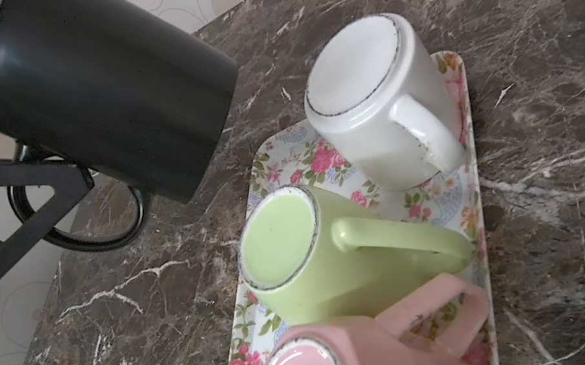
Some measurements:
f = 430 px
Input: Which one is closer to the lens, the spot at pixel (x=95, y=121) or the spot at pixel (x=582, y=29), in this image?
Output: the spot at pixel (x=95, y=121)
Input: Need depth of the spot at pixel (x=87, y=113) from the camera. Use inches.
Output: approximately 8.1 inches
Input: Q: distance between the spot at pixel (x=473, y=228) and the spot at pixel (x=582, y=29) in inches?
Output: approximately 5.5 inches
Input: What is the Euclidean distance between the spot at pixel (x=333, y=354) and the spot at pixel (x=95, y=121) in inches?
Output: approximately 5.6 inches
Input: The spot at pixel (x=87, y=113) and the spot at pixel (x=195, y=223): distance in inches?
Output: approximately 11.7 inches
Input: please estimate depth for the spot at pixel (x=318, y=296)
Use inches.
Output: approximately 8.2 inches
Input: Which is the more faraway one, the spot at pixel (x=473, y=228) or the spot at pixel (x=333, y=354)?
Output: the spot at pixel (x=473, y=228)
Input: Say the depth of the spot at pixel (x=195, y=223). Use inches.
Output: approximately 19.4 inches
